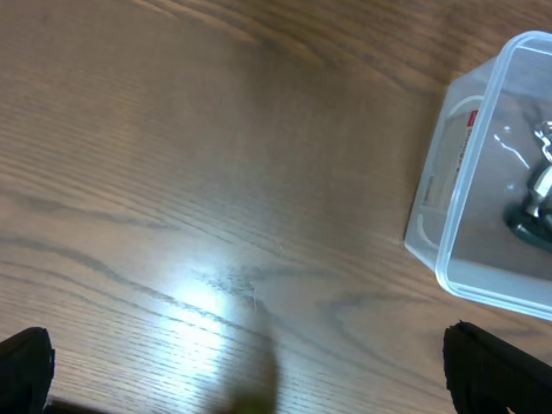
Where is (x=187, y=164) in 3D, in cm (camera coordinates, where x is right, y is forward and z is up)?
(-8.1, 34.7, 3.9)

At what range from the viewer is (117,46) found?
13.09 inches

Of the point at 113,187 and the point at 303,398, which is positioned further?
the point at 303,398

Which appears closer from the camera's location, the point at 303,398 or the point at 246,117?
the point at 246,117

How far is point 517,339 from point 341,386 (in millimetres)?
179

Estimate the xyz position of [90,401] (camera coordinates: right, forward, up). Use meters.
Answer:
(-0.185, 0.368, -0.193)

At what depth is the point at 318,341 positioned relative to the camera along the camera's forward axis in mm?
374

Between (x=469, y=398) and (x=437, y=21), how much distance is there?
13.65 inches

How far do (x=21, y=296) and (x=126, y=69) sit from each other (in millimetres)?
236

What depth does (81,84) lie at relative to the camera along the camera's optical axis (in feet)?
1.097

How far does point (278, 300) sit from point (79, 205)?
0.678 feet

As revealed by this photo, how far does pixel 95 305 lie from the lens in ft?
1.173

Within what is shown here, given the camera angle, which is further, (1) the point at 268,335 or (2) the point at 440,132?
(1) the point at 268,335

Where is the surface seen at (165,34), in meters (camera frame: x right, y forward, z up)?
(-0.098, 0.334, 0.153)

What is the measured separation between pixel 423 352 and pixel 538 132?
0.235m

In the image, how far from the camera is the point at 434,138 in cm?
35.2

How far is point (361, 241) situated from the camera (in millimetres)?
364

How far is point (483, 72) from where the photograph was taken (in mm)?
272

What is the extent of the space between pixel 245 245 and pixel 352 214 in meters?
0.104

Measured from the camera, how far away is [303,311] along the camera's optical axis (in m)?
0.369

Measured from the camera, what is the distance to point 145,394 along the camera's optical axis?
37.0 centimetres
